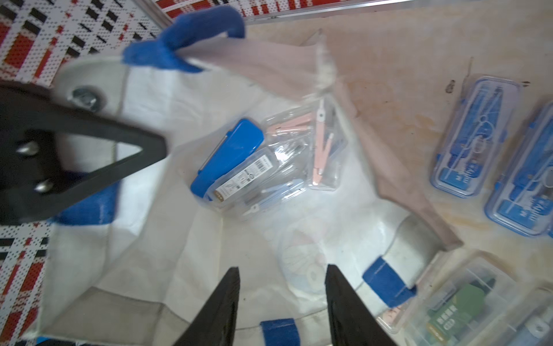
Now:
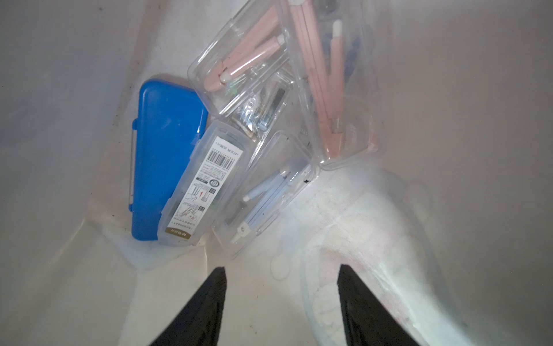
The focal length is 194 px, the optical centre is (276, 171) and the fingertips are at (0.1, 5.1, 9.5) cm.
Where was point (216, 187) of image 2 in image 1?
[251, 179]
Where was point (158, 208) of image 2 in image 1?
[214, 178]
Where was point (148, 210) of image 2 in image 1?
[208, 177]
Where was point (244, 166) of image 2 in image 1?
[268, 174]
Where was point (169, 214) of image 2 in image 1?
[220, 183]
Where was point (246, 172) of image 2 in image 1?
[268, 178]
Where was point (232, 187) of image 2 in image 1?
[258, 183]
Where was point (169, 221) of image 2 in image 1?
[217, 187]
